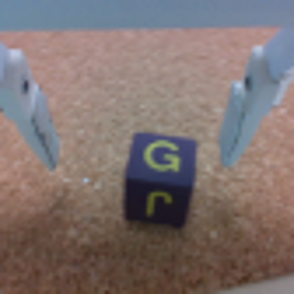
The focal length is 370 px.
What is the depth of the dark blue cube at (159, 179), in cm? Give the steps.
Real size ≈ 4.5 cm
Endpoints: (153, 222), (165, 139)
Size in the image = √((165 - 153)² + (222 - 139)²) = 84 px
Distance = focal length · real size / size in the image = 370 · 4.5 / 84 = 19.8 cm
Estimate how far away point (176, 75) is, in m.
0.303
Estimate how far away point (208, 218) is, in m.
0.205
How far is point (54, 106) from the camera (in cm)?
26.5
